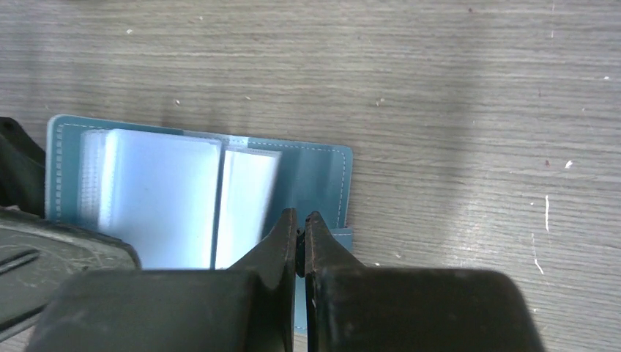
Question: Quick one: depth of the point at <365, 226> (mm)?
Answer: 170 mm

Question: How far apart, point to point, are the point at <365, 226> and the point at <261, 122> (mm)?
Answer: 81 mm

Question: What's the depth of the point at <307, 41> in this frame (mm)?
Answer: 170 mm

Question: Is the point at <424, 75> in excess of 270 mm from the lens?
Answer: No

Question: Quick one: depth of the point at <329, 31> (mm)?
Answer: 167 mm

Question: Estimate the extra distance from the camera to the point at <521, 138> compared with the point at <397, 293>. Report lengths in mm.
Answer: 120 mm

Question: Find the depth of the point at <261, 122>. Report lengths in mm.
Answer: 178 mm

